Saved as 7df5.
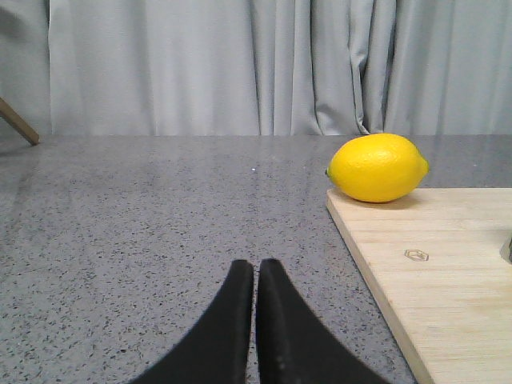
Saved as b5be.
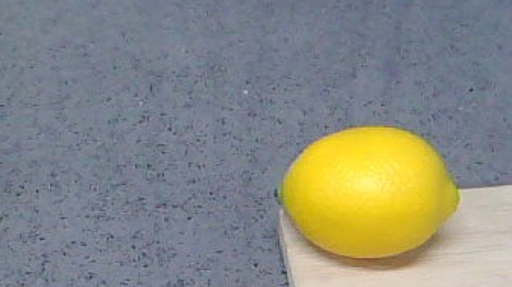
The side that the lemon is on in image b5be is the right.
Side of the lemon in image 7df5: right.
